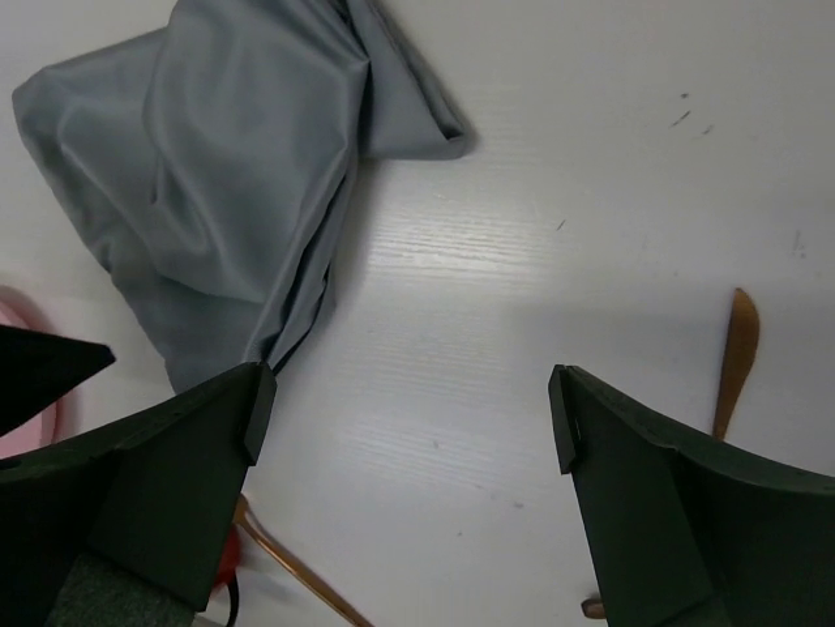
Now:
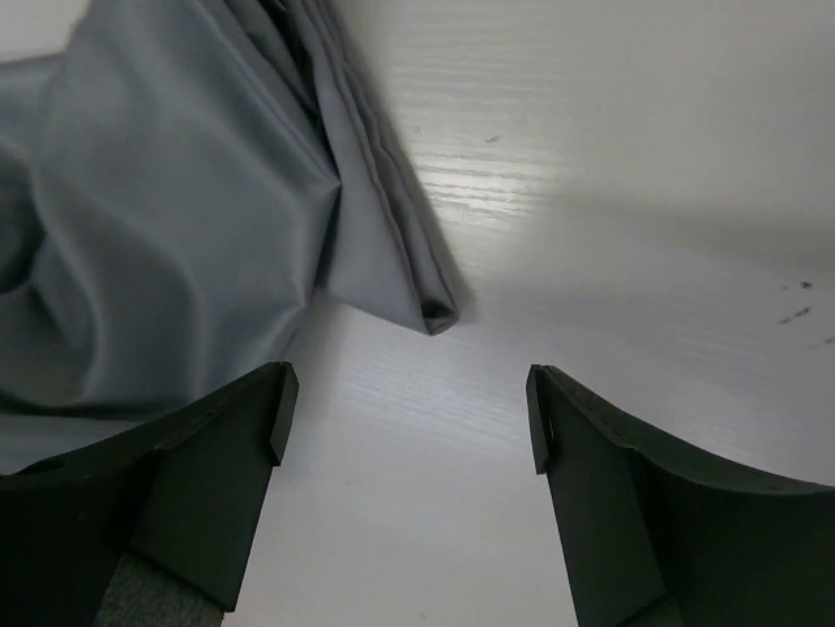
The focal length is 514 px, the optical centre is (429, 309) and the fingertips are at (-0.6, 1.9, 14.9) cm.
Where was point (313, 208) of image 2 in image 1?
[351, 78]
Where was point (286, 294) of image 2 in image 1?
[336, 144]
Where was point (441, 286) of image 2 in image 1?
[453, 118]
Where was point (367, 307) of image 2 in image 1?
[400, 151]
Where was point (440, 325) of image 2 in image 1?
[456, 140]
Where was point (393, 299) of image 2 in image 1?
[420, 127]
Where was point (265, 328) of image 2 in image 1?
[324, 168]
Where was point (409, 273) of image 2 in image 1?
[428, 111]
